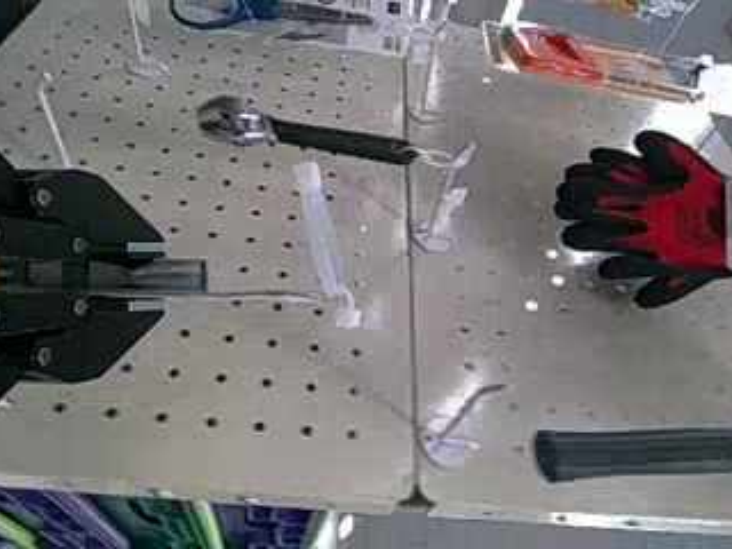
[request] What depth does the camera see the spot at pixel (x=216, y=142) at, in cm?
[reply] 44.2 centimetres
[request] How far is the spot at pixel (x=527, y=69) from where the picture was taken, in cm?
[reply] 44.7 centimetres
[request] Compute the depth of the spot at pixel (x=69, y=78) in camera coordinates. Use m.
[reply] 0.461 metres
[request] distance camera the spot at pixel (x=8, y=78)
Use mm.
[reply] 446 millimetres
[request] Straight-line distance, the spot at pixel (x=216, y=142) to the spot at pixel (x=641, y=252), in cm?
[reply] 36.2 centimetres
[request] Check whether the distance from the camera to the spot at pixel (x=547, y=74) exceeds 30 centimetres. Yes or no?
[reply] Yes
